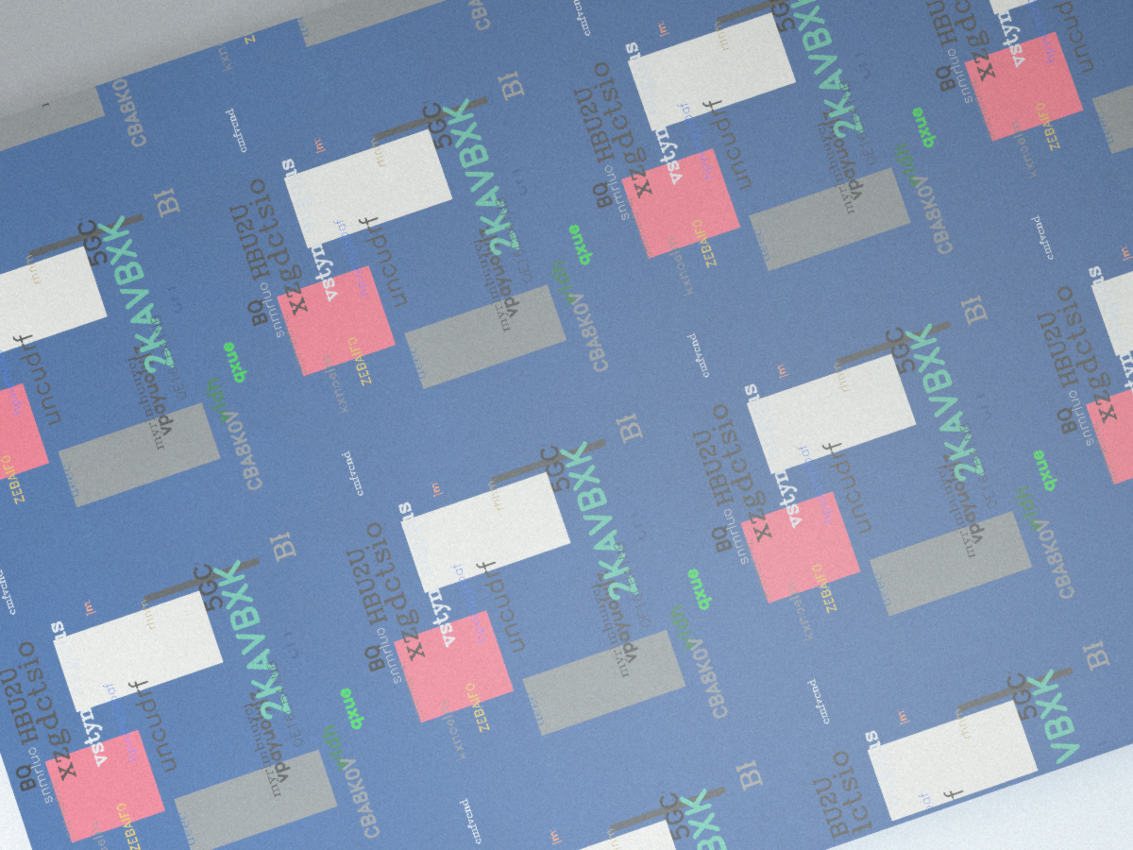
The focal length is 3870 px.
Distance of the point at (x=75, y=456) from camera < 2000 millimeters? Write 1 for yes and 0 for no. 1
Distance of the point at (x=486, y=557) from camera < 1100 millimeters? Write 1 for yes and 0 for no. 1
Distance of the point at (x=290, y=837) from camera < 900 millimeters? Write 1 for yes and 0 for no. 1
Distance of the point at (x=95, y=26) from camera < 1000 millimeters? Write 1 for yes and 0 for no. 1
